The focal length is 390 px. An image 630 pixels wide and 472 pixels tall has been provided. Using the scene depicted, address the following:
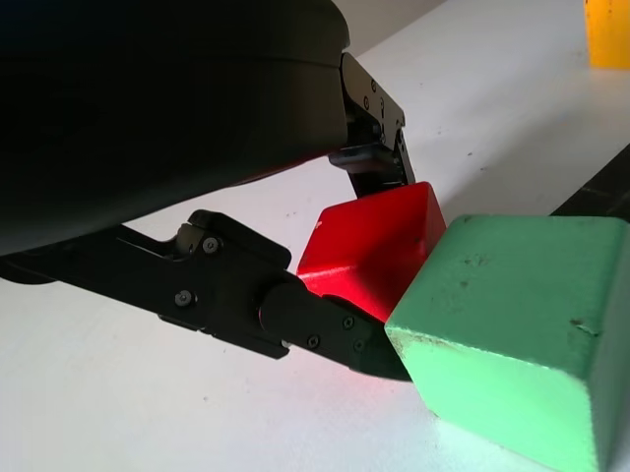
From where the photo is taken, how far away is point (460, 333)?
9.4 centimetres

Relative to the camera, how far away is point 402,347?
0.109 meters

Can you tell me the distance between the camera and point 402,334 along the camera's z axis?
10.5 centimetres

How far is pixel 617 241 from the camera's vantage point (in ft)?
0.301

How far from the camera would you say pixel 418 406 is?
13.4 centimetres

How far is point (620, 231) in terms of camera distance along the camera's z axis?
0.307 ft
